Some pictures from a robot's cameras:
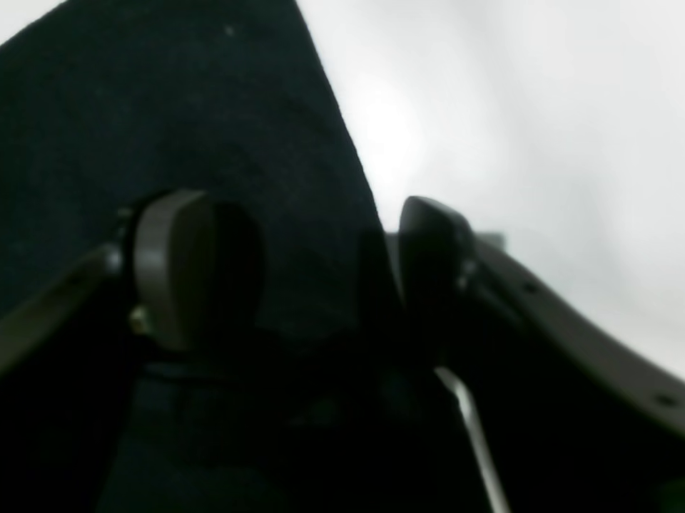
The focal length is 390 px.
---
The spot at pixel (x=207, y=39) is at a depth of fourteen centimetres.
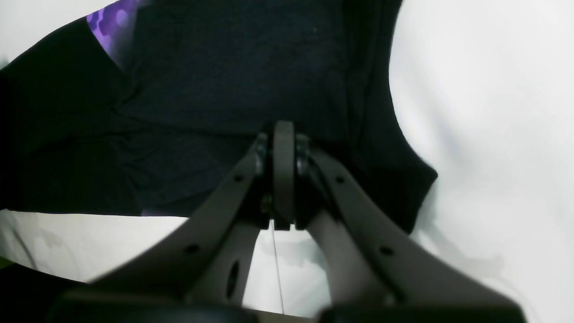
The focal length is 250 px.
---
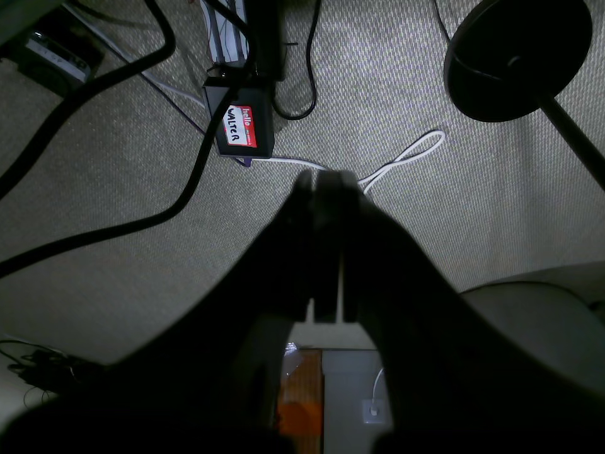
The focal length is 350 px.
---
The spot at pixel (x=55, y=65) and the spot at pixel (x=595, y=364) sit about one hundred thirty-five centimetres from each other.
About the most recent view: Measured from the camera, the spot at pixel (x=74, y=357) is one hundred fifty-two centimetres away.
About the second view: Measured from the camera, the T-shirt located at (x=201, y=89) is nineteen centimetres away.
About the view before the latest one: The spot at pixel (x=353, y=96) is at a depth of sixteen centimetres.
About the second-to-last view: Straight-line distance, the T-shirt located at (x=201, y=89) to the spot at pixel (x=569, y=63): twenty-four centimetres.
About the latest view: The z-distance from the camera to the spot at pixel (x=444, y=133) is sixty-four centimetres.
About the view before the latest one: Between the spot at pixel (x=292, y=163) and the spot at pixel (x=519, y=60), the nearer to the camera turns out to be the spot at pixel (x=292, y=163).
